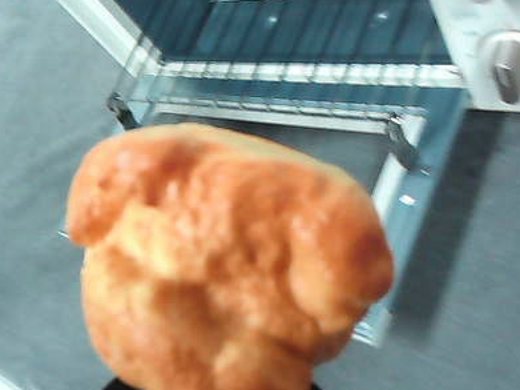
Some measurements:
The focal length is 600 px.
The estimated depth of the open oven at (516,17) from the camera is 283 mm.
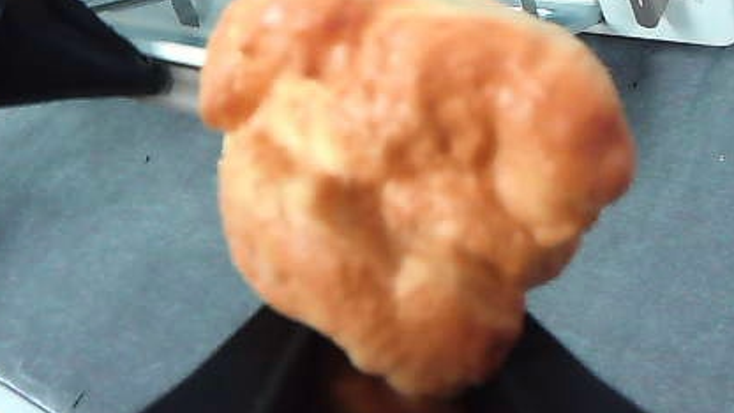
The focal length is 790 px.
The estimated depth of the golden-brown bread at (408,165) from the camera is 81 mm.
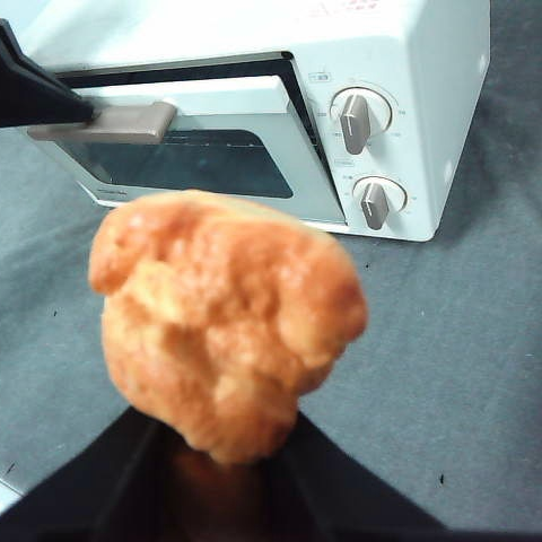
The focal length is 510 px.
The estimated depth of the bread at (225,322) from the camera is 81 mm.
